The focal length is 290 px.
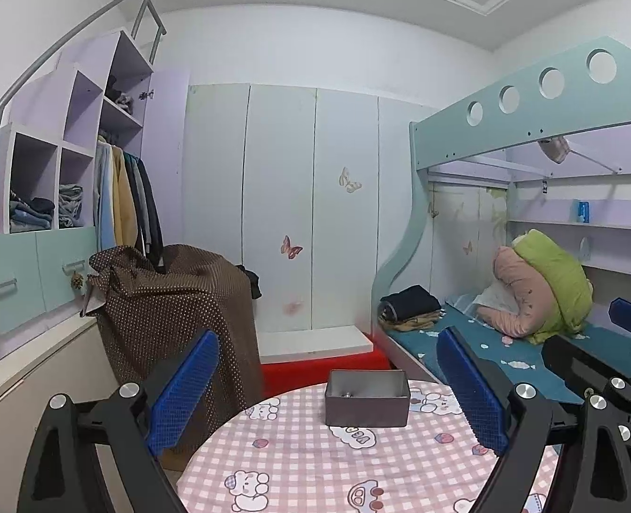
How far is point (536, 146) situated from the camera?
157.4 cm

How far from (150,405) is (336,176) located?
1.697 meters

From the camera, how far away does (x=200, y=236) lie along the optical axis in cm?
157.4

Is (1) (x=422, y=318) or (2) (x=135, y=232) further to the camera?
(1) (x=422, y=318)

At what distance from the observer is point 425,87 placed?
171.9 cm

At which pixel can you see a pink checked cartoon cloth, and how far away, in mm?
(309, 476), 332 mm

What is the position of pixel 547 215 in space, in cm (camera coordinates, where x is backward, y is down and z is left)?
(-153.9, -27.6, -159.8)

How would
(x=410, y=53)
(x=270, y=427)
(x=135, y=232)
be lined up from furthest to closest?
(x=410, y=53), (x=135, y=232), (x=270, y=427)

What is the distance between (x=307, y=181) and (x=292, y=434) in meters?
1.425

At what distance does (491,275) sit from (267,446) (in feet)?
6.983

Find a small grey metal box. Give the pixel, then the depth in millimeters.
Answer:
(366, 397), 436 millimeters

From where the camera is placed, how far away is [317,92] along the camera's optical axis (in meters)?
1.589

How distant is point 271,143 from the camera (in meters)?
1.584

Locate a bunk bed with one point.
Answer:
[540,345]

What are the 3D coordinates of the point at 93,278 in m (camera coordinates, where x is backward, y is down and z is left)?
(-0.781, 0.080, 0.757)

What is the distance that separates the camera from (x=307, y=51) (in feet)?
5.070

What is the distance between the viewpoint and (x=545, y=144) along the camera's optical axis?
2.563ft

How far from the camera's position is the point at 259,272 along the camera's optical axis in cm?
166.3

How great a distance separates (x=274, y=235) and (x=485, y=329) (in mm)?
1343

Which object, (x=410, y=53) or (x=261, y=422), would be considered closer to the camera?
(x=261, y=422)
